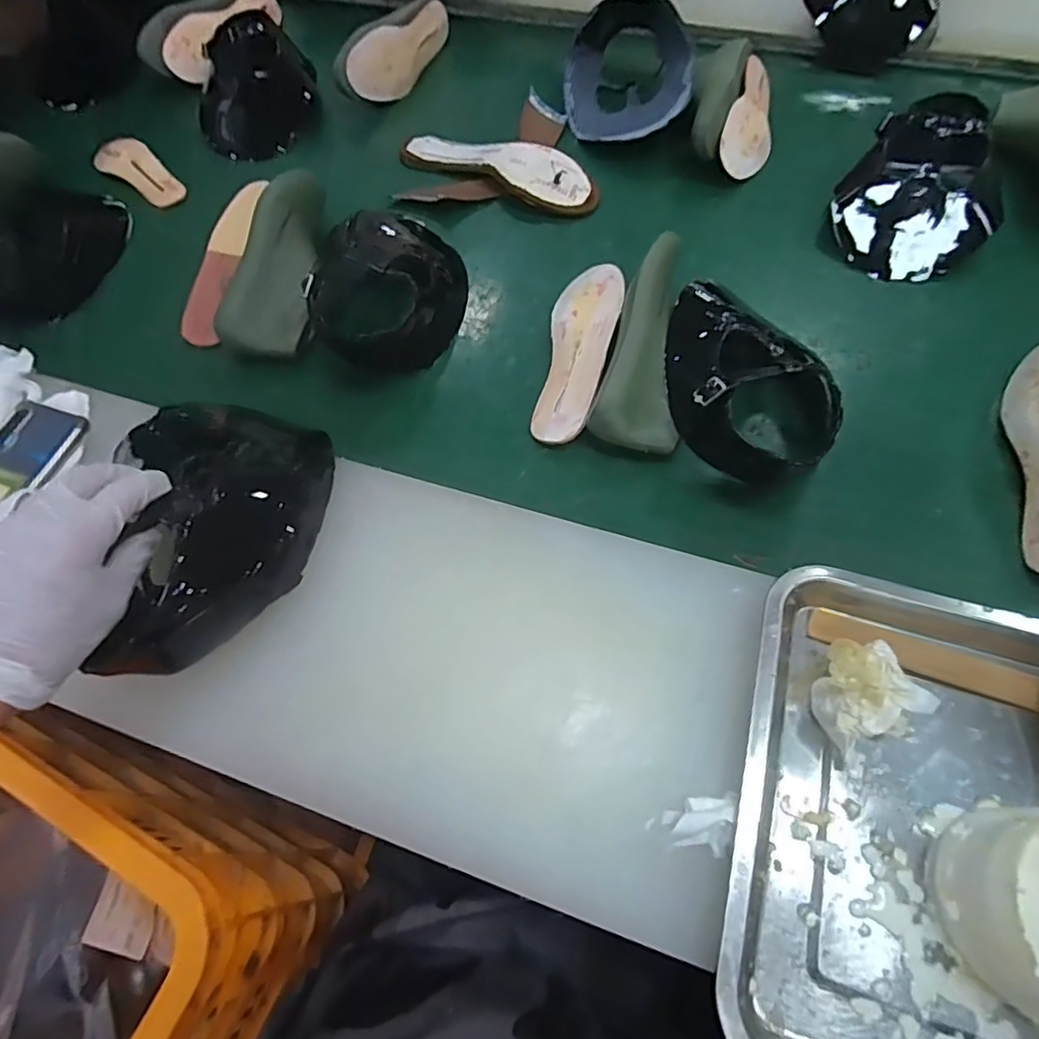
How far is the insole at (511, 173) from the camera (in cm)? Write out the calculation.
Edge pixels: (408, 140), (597, 204)
Real size: about 24.3 cm
Apparent size = sqrt((597 - 408)^2 + (204 - 140)^2) = 200 px
Focal length: about 580 px
Depth = focal length * real size / apparent size = 580 * 24.3 / 200 = 70.5 cm
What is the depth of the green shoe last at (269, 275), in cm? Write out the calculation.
Edge pixels: (309, 171), (242, 354)
Real size: about 20.5 cm
Apparent size = sqrt((309 - 242)^2 + (354 - 171)^2) = 195 px
Depth = focal length * real size / apparent size = 580 * 20.5 / 195 = 61.0 cm
